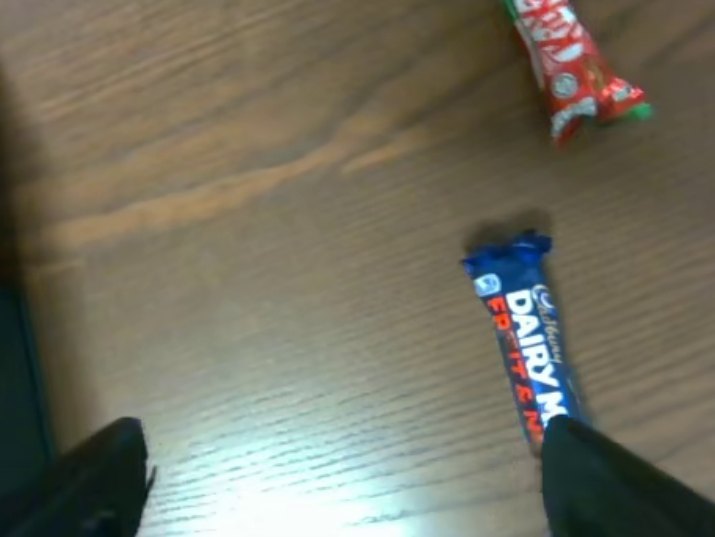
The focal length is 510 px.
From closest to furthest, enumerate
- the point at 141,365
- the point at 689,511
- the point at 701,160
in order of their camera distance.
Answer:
the point at 689,511
the point at 701,160
the point at 141,365

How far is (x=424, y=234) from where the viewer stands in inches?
9.32

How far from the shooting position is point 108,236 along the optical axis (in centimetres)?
25.3

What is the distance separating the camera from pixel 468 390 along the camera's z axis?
0.23 metres

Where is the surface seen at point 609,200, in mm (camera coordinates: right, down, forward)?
(111, -30, 229)

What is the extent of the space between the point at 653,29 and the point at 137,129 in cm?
24.6

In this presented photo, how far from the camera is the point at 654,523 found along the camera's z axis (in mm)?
61

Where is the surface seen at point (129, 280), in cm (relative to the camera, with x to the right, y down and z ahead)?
(-11.5, 0.6, 25.1)

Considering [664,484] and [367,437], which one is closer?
[664,484]

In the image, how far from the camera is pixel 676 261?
0.23 m

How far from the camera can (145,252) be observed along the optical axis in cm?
25.1

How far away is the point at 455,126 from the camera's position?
237 mm

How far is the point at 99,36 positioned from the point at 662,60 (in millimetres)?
271

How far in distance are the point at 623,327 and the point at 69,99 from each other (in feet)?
0.95

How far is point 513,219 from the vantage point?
233mm

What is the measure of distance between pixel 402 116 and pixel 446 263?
71 mm

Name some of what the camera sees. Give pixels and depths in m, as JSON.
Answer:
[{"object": "blue Dairy Milk bar", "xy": [529, 352], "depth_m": 0.208}, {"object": "red-and-green wrapped bar", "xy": [565, 36], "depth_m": 0.204}]

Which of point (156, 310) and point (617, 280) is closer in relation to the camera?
point (617, 280)
